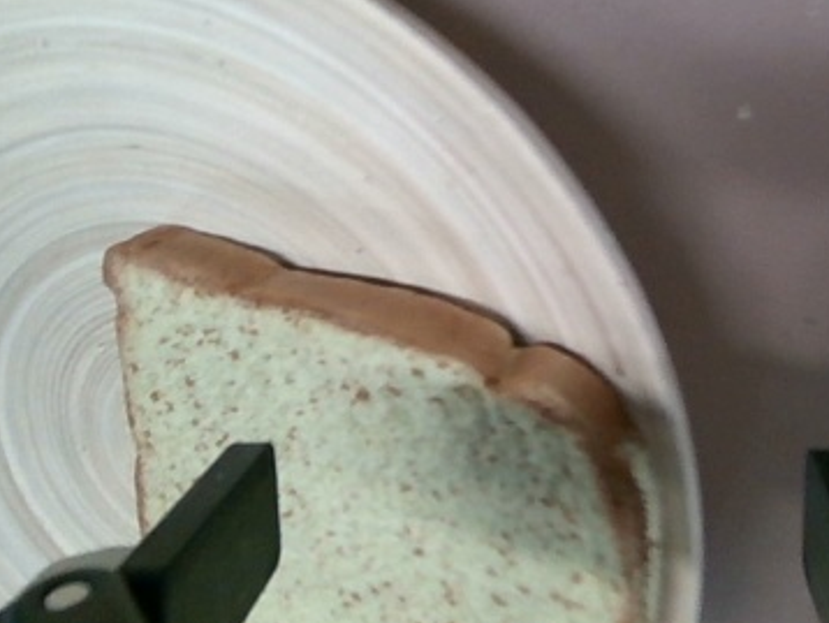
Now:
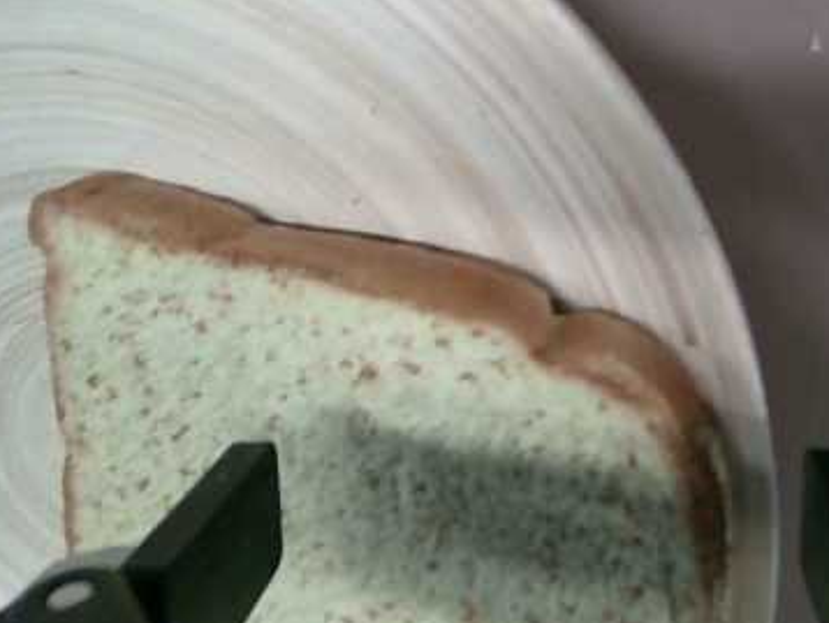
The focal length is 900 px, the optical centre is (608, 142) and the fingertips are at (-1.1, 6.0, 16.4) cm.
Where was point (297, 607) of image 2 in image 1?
[317, 584]
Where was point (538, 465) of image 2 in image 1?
[494, 472]
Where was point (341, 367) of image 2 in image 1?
[342, 389]
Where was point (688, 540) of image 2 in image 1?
[612, 536]
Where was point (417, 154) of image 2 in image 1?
[403, 214]
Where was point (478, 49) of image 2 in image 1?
[441, 134]
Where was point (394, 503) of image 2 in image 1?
[387, 500]
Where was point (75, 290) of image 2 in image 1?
[139, 324]
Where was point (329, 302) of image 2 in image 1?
[331, 337]
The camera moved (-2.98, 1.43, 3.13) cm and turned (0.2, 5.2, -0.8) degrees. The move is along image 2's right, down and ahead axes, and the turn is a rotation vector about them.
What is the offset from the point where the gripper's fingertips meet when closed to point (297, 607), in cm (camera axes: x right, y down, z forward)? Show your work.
Match in image 1: (317, 584)
Lens distortion: small
Without the rotation = (317, 584) rotated by (-0.2, -5.2, 0.8) degrees = (217, 599)
Disparity in x = 217 − 297 = -80 px
Pixels from centre = 217 − 608 = -391 px
Depth = (focal length × move right − pixels from centre × move ahead) / disparity = (900 × (-2.98) − (-391) × 3.13) / (-80) = (-2682 − (-1223.83)) / (-80) = -1458.17 / (-80) = 18.2 cm
Right of the camera = (x − centre x) × depth / focal length = (297 − 608) × 18.2 / 900 = -6.3 cm
Down from the camera = (y − centre y) × depth / focal length = (607 − 142) × 18.2 / 900 = 9.4 cm
Offset = (right, down, depth) − fingertips = (-6.3, 9.4, 18.2) − (-1.1, 6.0, 16.4) = (-5.2, 3.4, 1.8) cm
Between the fingers? no
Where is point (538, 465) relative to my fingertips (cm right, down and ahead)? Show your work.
Match in image 1: (494, 472)
Lens distortion: small
Without the rotation = (494, 472) rotated by (-0.2, -5.2, 0.8) degrees = (405, 479)
Disparity in x = 405 − 538 = -133 px
Pixels from centre = 405 − 608 = -203 px
Depth = (focal length × move right − pixels from centre × move ahead) / disparity = (900 × (-2.98) − (-203) × 3.13) / (-133) = (-2682 − (-635.39)) / (-133) = -2046.61 / (-133) = 15.4 cm
Right of the camera = (x − centre x) × depth / focal length = (538 − 608) × 15.4 / 900 = -1.2 cm
Down from the camera = (y − centre y) × depth / focal length = (465 − 142) × 15.4 / 900 = 5.5 cm
Offset = (right, down, depth) − fingertips = (-1.2, 5.5, 15.4) − (-1.1, 6.0, 16.4) = (-0.1, -0.5, -1.0) cm
Between the fingers? yes
